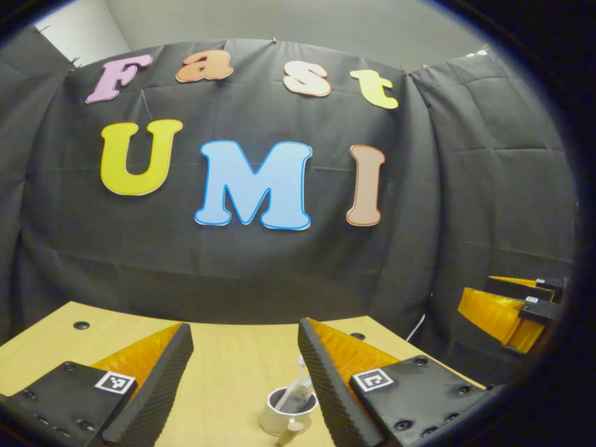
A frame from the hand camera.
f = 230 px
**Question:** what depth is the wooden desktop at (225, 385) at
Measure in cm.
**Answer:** roughly 35.0 centimetres

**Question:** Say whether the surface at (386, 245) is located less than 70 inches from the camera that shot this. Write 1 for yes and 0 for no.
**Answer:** 1

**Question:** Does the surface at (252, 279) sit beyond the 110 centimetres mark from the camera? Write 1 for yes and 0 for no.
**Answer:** 0

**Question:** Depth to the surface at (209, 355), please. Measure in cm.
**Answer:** roughly 45.0 centimetres

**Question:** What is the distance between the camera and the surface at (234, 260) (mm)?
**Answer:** roughly 635 millimetres

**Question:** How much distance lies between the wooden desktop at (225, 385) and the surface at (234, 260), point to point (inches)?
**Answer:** roughly 15.8 inches

